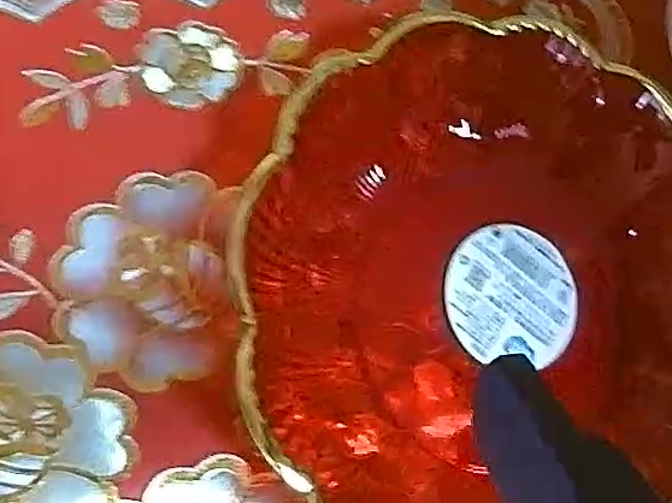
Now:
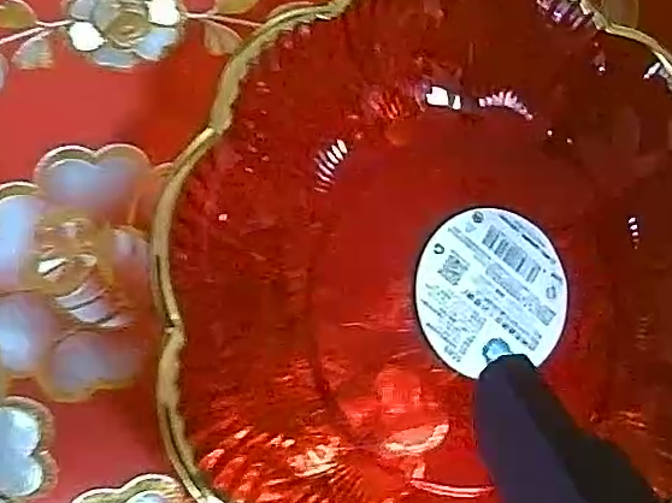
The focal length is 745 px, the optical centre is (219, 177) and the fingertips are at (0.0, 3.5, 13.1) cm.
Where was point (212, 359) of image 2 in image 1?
[281, 352]
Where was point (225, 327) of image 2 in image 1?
[291, 326]
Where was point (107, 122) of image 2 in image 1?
[179, 152]
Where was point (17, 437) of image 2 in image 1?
[104, 424]
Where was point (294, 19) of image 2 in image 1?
[339, 64]
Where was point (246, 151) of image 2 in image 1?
[304, 176]
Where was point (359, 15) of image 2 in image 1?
[395, 60]
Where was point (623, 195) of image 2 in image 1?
[622, 211]
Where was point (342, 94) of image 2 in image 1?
[382, 128]
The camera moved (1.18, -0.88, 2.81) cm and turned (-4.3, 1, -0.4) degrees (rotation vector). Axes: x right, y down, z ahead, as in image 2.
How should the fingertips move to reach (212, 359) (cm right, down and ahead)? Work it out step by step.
Same point in image 1: (281, 352)
Lens distortion: small
With the camera's turn undone = (281, 352) rotated by (4.3, -1, 0.4) degrees = (266, 294)
Disparity in y = 294 - 359 = -65 px
Pixels from centre = 294 - 177 = 117 px
Depth = (focal length * move down - pixels from centre * move ahead) / disparity = (745 * (-0.88) - 117 * 2.81) / (-65) = (-655.6 - 328.77) / (-65) = -984.37 / (-65) = 15.1 cm
Right of the camera = (x - centre x) * depth / focal length = (212 - 219) * 15.1 / 745 = -0.1 cm
Down from the camera = (y - centre y) * depth / focal length = (359 - 177) * 15.1 / 745 = 3.7 cm
Offset = (right, down, depth) - fingertips = (-0.1, 3.7, 15.1) - (0.0, 3.5, 13.1) = (-0.1, 0.2, 2.0) cm
Between the fingers? no
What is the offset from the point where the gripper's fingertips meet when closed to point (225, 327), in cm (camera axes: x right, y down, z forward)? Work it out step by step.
Same point in image 1: (291, 326)
Lens distortion: small
With the camera's turn undone = (291, 326) rotated by (4.3, -1, 0.4) degrees = (276, 269)
Disparity in y = 269 - 327 = -58 px
Pixels from centre = 269 - 177 = 92 px
Depth = (focal length * move down - pixels from centre * move ahead) / disparity = (745 * (-0.88) - 92 * 2.81) / (-58) = (-655.6 - 258.52) / (-58) = -914.12 / (-58) = 15.8 cm
Right of the camera = (x - centre x) * depth / focal length = (225 - 219) * 15.8 / 745 = 0.1 cm
Down from the camera = (y - centre y) * depth / focal length = (327 - 177) * 15.8 / 745 = 3.2 cm
Offset = (right, down, depth) - fingertips = (0.1, 3.2, 15.8) - (0.0, 3.5, 13.1) = (0.1, -0.3, 2.7) cm
Between the fingers? no
